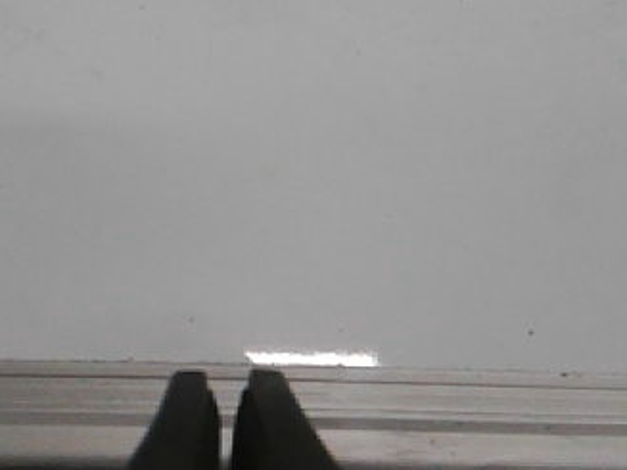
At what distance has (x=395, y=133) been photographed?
0.602 ft

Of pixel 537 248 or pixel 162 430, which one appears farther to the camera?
pixel 537 248

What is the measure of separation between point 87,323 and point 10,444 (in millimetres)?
25

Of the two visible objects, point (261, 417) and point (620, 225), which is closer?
point (261, 417)

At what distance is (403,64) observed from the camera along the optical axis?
7.28 inches

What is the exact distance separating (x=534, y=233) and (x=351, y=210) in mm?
35

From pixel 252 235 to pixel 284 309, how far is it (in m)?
0.015

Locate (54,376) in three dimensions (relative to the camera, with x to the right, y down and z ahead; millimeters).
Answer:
(-47, 26, 172)

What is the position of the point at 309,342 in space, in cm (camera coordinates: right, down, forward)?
(-0.1, 2.0, 17.8)

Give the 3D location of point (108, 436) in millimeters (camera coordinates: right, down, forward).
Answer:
(-36, 36, 168)

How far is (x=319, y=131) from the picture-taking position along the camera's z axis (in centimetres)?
18.2

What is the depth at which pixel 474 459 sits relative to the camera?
17.7 centimetres

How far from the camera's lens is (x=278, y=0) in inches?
7.22

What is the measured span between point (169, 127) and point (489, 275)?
0.219 ft

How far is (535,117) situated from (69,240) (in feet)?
0.303

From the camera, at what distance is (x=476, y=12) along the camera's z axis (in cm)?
18.7

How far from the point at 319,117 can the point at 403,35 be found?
0.93 inches

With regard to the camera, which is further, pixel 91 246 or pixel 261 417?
pixel 91 246

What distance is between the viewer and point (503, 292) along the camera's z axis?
183 millimetres

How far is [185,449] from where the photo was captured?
92mm

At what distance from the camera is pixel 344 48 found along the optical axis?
0.184 meters
